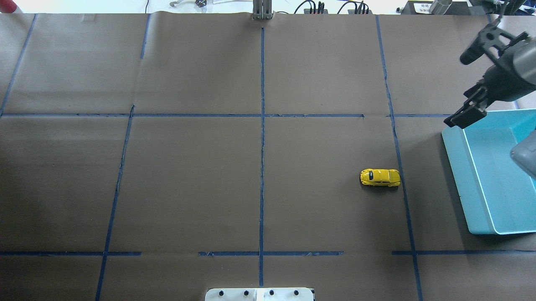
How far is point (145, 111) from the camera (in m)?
0.897
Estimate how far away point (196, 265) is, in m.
0.743
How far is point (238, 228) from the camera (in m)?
0.781
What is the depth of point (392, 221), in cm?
78.8
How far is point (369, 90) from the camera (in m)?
0.936
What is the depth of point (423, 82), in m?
0.942
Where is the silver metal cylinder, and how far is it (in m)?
(437, 7), 1.077 m
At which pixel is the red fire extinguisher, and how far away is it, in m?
(6, 6), 1.141 m
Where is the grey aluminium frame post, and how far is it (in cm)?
(262, 9), 99.1 cm
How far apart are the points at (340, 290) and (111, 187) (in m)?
0.671
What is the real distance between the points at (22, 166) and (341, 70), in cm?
99.4
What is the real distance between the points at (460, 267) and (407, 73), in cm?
58.8
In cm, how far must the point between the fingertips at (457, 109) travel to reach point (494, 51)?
17.8
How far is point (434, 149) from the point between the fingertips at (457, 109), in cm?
24.4
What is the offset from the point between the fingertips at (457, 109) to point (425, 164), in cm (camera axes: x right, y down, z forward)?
3.9, 13.2, 20.4
